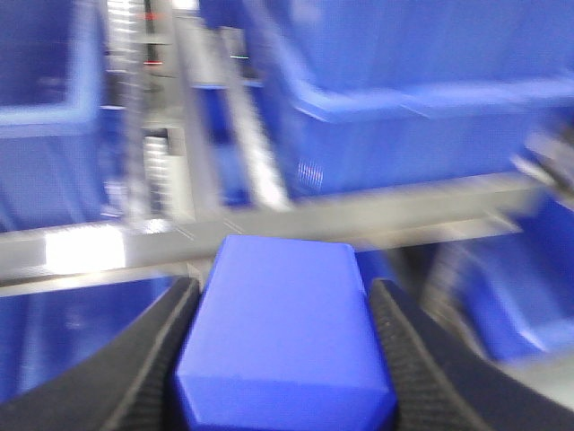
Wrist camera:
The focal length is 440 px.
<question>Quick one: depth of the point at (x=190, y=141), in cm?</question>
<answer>66</answer>
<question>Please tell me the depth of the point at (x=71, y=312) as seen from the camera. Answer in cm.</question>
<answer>95</answer>
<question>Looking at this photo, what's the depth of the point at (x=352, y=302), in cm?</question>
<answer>11</answer>
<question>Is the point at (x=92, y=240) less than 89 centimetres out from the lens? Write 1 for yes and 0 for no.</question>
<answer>1</answer>
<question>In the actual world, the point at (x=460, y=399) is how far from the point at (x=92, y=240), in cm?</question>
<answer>52</answer>
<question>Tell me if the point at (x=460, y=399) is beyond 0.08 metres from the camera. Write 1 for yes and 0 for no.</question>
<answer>0</answer>
